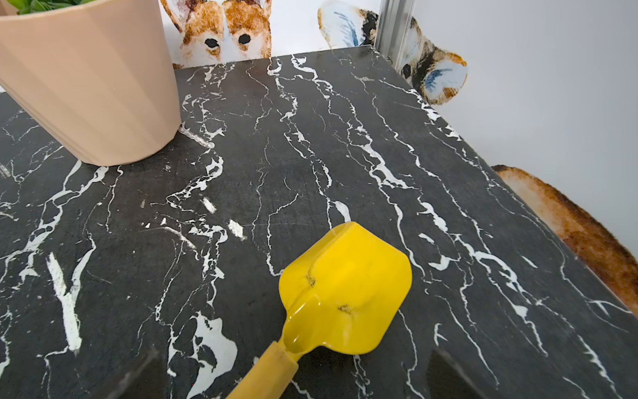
direct distance the spot at pixel (x=193, y=134)–the yellow toy shovel at (x=345, y=290):
221mm
the spot at pixel (x=362, y=122) depth estimate:
299mm
depth order the yellow toy shovel at (x=345, y=290) vs the spot at pixel (x=193, y=134) - farther:
The spot at pixel (x=193, y=134)
more distant of the spot at pixel (x=44, y=241) / the spot at pixel (x=35, y=66):
The spot at pixel (x=44, y=241)
the spot at pixel (x=245, y=305) to the spot at pixel (x=477, y=137) straight line:
318mm
point-to-point distance the spot at pixel (x=44, y=241)–the spot at pixel (x=129, y=295):
92mm
